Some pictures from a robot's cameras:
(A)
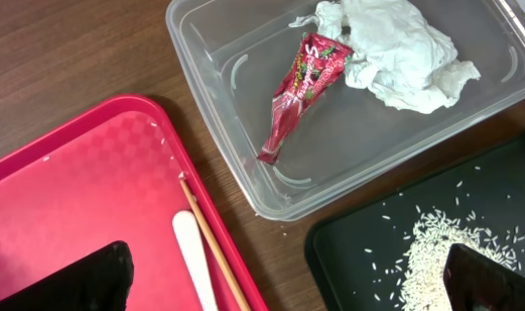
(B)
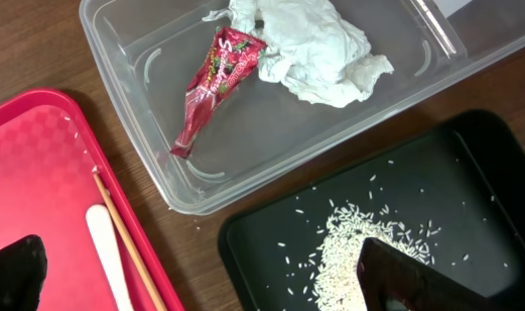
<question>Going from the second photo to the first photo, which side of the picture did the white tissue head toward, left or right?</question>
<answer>right</answer>
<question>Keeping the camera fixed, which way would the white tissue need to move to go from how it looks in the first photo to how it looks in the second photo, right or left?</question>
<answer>left</answer>
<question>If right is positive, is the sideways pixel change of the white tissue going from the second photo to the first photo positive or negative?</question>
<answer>positive</answer>
